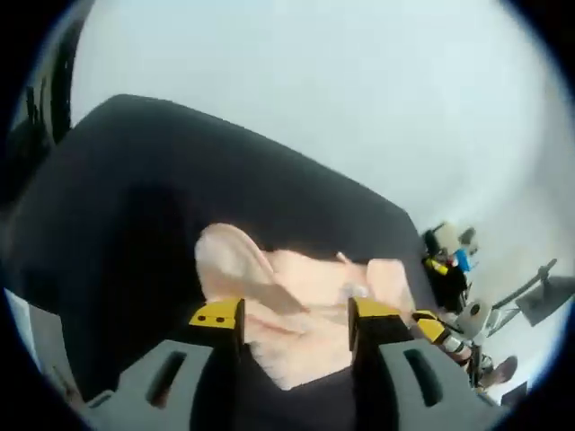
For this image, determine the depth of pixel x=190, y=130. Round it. Estimated at 28 centimeters.
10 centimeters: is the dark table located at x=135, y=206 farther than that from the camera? yes
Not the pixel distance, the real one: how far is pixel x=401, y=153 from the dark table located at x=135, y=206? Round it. It comes to 68 centimeters.
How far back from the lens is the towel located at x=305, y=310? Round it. The towel located at x=305, y=310 sits about 21 centimeters away.
